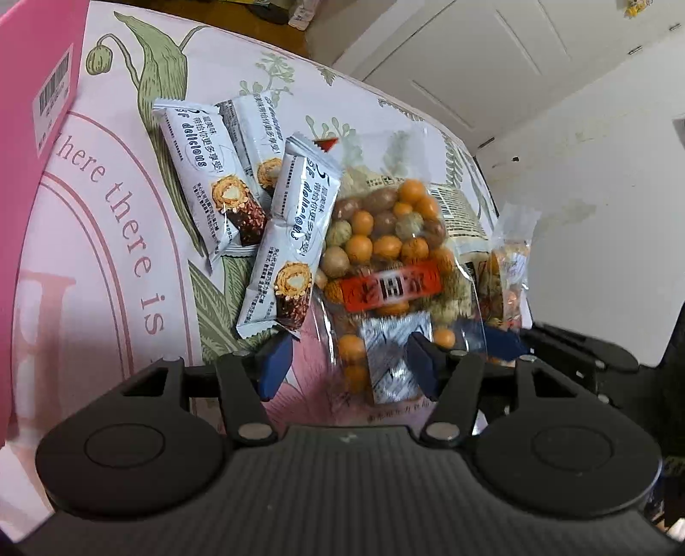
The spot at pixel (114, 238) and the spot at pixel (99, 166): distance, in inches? approx 1.9 inches
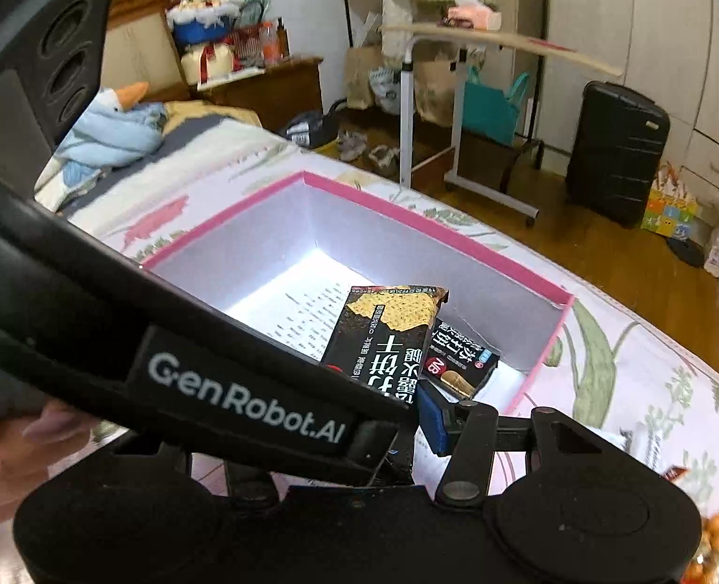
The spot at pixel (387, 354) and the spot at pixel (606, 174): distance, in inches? approx 55.4 inches
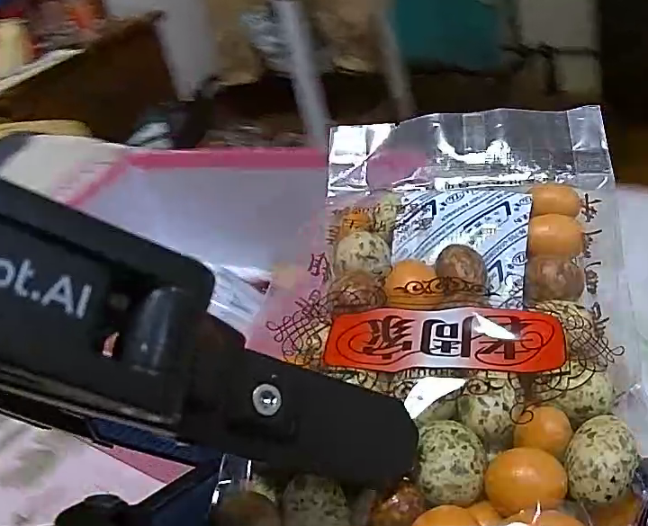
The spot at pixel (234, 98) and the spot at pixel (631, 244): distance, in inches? approx 71.7 inches
